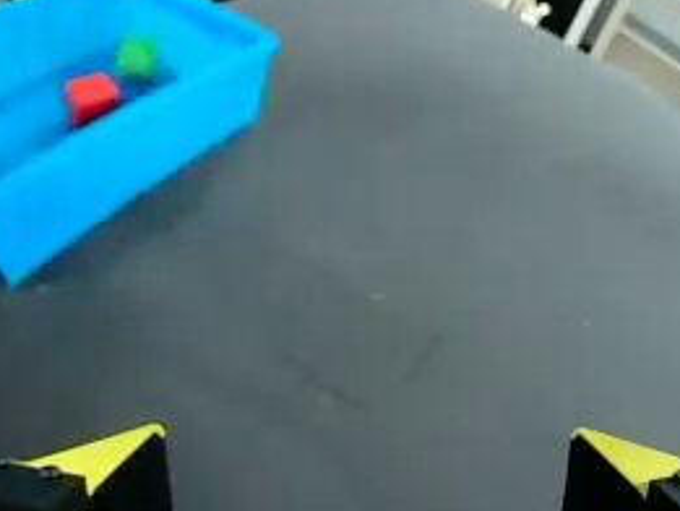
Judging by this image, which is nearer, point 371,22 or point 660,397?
point 660,397

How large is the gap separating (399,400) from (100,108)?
10.28 inches

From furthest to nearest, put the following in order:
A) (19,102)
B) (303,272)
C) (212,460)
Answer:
1. (19,102)
2. (303,272)
3. (212,460)

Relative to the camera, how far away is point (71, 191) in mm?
260

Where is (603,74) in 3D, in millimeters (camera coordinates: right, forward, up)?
(374, 690, 257)

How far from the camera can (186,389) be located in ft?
0.816

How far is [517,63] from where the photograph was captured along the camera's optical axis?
61.3cm

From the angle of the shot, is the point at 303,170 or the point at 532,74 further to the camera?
the point at 532,74

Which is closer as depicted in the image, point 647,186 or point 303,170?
point 303,170

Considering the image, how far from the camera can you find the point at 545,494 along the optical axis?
0.845 ft

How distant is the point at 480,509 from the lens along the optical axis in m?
0.244

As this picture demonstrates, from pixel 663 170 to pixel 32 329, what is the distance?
618mm

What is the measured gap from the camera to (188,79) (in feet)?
0.960

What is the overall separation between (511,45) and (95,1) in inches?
19.88

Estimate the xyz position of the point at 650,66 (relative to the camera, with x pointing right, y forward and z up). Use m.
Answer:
(1.524, 2.289, 0.926)

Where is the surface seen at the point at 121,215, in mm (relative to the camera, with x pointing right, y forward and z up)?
(-129, 307, 23)

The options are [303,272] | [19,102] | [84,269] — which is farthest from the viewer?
[19,102]

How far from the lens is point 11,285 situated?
0.254m

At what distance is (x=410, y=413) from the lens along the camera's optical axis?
0.895 ft

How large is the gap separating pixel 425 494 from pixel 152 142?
0.240 meters

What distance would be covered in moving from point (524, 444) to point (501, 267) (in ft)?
0.430

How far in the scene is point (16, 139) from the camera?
0.319m

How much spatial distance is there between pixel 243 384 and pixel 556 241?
10.45 inches
